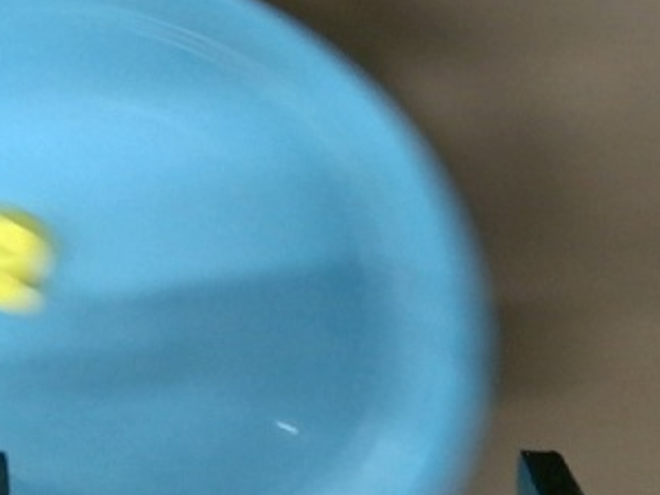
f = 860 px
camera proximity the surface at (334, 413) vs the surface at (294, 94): surface at (294, 94)
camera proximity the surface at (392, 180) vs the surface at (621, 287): surface at (392, 180)
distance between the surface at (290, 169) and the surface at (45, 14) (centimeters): 7
